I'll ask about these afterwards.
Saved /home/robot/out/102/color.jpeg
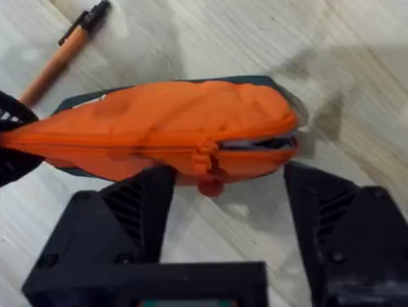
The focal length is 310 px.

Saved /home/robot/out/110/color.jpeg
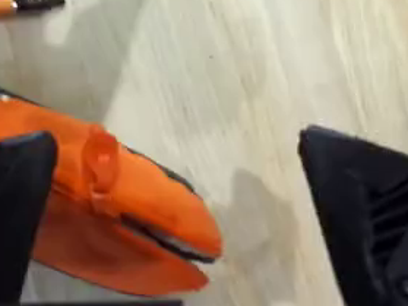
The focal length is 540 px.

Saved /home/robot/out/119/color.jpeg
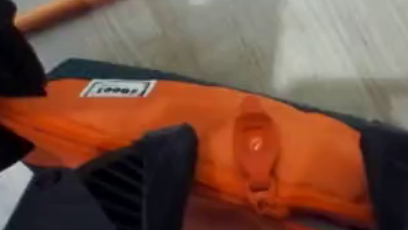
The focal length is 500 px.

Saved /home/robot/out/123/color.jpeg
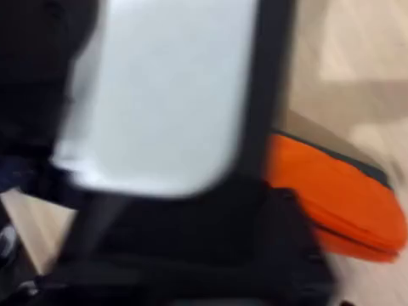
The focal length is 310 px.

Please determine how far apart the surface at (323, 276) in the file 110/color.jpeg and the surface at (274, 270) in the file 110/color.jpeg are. approx 3.7 centimetres
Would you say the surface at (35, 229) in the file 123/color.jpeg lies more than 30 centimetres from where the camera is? Yes
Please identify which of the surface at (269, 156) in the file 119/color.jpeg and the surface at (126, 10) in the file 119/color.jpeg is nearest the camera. Should be the surface at (269, 156) in the file 119/color.jpeg.
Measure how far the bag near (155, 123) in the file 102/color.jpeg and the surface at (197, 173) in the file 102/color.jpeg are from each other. Roughly 4.0 centimetres.
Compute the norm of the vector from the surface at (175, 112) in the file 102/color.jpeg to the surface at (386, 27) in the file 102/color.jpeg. Looks like 16.3 centimetres.
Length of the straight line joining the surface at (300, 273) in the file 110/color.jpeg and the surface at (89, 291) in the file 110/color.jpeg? ~14.5 centimetres
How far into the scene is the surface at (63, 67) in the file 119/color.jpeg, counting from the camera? It's roughly 30.1 centimetres from the lens.
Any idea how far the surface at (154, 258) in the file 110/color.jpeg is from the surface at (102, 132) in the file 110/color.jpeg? My estimate is 7.1 centimetres.
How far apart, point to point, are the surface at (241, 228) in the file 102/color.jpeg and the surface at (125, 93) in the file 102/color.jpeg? They're about 15.8 centimetres apart.
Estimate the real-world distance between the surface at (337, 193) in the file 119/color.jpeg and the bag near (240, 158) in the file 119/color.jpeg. Straight line: 4.1 centimetres.
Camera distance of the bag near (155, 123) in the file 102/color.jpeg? Looks like 19.4 centimetres.
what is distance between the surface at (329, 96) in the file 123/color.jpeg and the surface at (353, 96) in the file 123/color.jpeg Best guess: 2.0 centimetres.
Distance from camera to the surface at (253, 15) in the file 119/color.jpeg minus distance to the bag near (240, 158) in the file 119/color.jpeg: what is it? 8.9 centimetres farther.
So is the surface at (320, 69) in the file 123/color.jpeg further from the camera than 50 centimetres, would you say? No
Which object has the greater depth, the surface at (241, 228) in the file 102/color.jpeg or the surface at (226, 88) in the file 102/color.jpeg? The more distant is the surface at (241, 228) in the file 102/color.jpeg.
